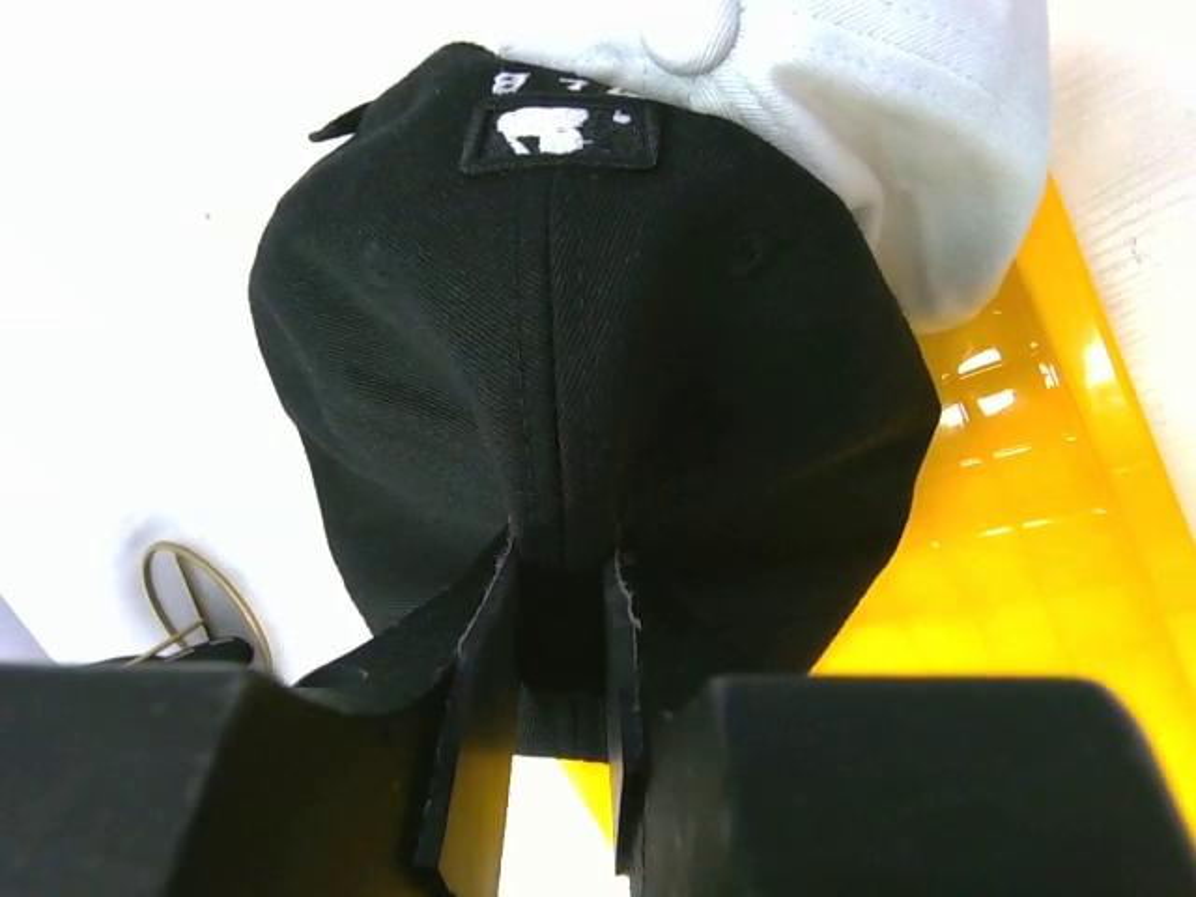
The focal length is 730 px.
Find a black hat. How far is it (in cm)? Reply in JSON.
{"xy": [563, 313], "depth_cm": 11.1}
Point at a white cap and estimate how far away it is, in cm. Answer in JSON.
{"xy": [911, 103], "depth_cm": 11.8}
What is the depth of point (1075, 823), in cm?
3.0
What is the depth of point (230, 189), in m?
0.361
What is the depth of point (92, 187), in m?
0.415
